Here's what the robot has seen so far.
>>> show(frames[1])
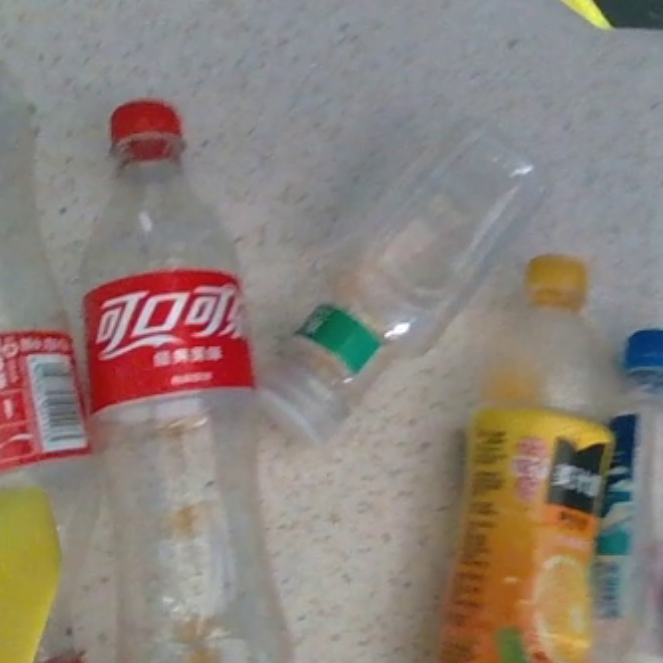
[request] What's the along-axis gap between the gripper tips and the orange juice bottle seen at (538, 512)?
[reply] 15.9 centimetres
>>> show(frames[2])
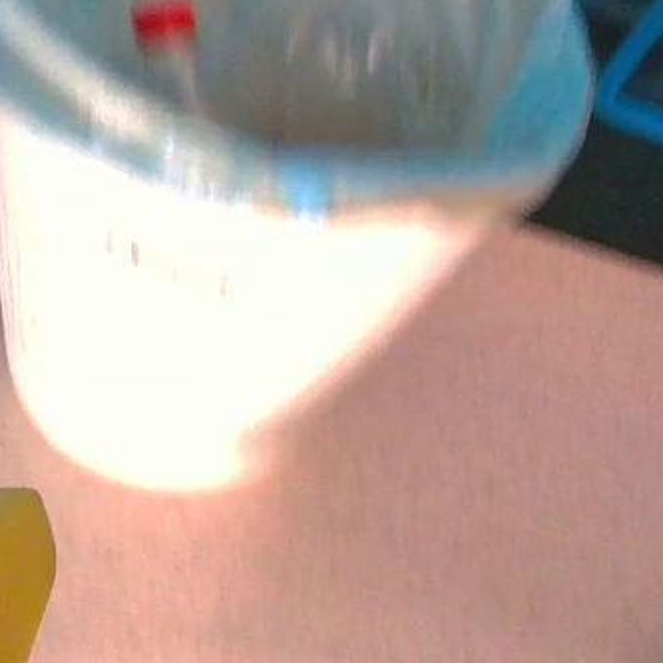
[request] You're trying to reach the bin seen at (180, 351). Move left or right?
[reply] left
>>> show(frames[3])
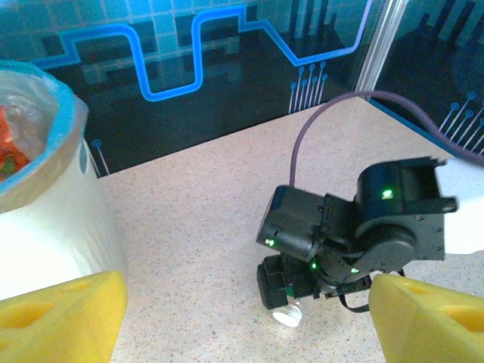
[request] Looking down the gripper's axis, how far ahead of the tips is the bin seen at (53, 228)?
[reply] 15.7 centimetres
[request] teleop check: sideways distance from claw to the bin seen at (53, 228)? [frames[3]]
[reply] left 18.5 centimetres
